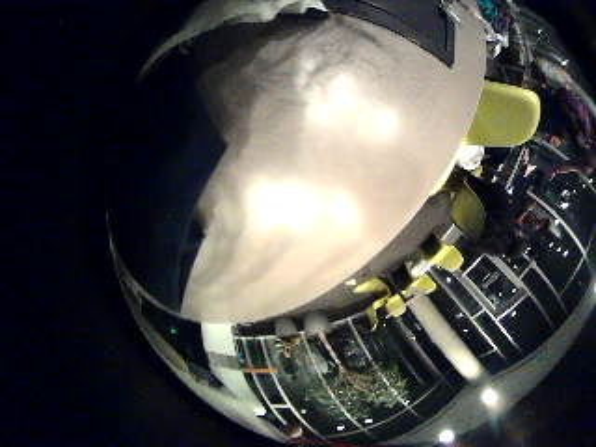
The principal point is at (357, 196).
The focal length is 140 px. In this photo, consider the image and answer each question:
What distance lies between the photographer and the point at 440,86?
8.4 cm

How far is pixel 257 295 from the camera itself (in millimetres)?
117

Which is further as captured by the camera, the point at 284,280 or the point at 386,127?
the point at 284,280

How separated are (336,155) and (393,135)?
0.044m

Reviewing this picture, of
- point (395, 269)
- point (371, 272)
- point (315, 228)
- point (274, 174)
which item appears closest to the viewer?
point (274, 174)

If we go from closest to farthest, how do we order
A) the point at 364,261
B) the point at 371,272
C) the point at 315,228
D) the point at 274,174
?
the point at 274,174
the point at 315,228
the point at 364,261
the point at 371,272

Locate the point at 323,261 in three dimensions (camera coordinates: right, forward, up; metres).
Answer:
(-0.035, 0.132, -0.066)

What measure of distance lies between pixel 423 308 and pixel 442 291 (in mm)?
1479

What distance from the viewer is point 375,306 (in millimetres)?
2007

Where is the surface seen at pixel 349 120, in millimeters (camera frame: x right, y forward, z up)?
(-5, 72, 43)

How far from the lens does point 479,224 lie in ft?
2.695

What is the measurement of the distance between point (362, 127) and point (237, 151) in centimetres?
6.9

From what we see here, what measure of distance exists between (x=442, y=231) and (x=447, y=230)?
30.3 centimetres

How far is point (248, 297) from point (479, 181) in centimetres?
141.9

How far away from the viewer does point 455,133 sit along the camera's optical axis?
0.408ft

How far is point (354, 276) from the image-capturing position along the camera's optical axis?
1.907 meters

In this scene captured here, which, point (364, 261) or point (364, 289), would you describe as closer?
point (364, 261)

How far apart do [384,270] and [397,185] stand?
2.610 metres

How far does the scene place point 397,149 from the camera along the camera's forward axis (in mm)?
100

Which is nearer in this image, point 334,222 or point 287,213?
point 287,213

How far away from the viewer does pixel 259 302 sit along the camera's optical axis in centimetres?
12.7

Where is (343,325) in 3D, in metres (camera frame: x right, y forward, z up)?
(-0.332, 2.591, -3.081)

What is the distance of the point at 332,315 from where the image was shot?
278.3cm
